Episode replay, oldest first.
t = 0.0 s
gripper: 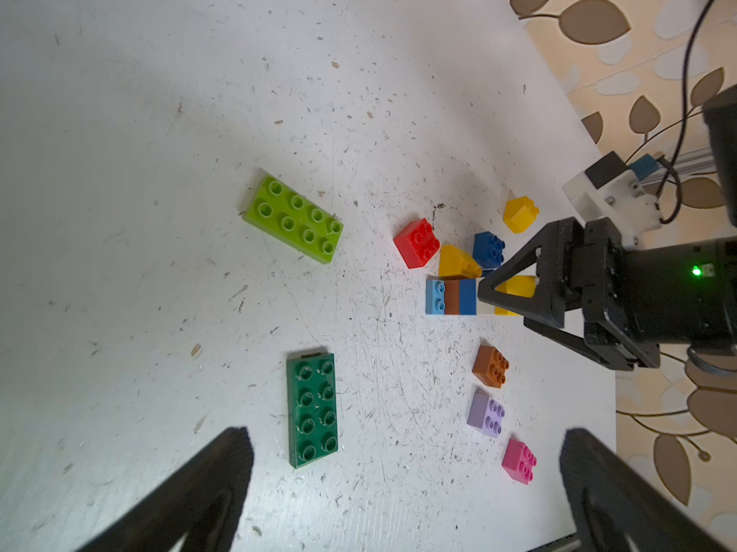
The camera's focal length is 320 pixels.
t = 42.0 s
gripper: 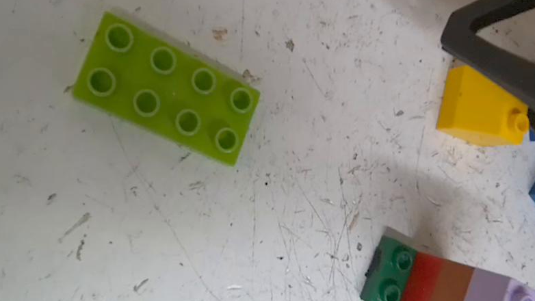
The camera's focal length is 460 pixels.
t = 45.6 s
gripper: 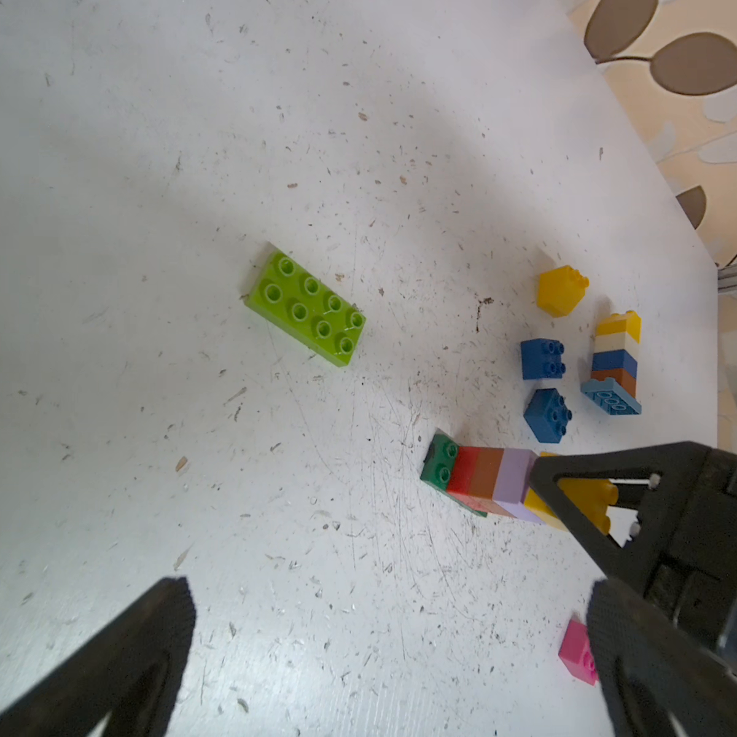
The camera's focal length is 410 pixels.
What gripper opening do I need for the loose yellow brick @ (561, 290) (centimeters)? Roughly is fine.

4

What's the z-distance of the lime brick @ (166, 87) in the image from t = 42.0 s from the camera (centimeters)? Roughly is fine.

17

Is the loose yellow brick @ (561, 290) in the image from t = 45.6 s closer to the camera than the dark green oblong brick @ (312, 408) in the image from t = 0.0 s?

no

